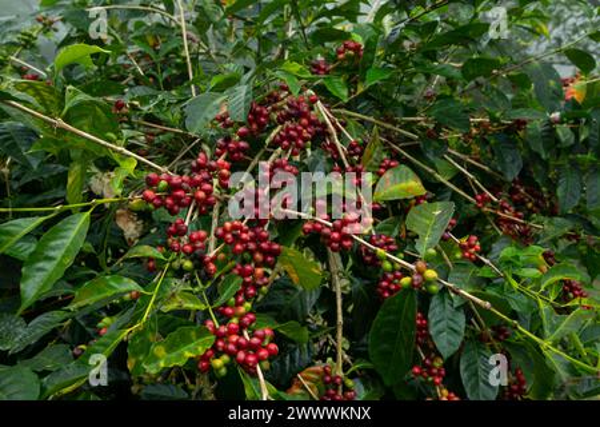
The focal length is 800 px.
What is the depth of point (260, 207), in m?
0.80
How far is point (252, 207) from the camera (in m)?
0.80
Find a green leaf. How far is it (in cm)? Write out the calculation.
Pixel: (52, 256)
Endpoints: (19, 310), (86, 212)
Span in the image = √((86 - 19)² + (310 - 212)²) = 119 px
Physical span ≈ 11.0 cm
Depth = focal length · physical span / span in the image = 800 · 11.0 / 119 = 73.9 cm
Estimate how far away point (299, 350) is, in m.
0.88
